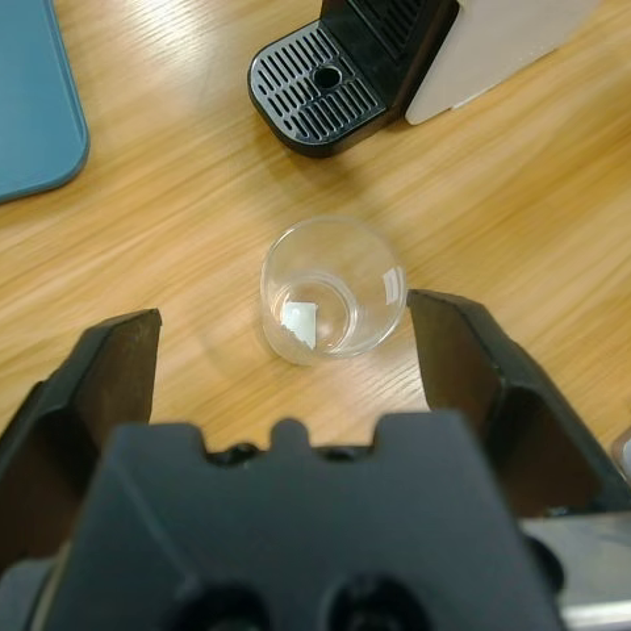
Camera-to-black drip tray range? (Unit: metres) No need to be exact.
~0.27 m

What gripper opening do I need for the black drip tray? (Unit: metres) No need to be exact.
~0.07 m

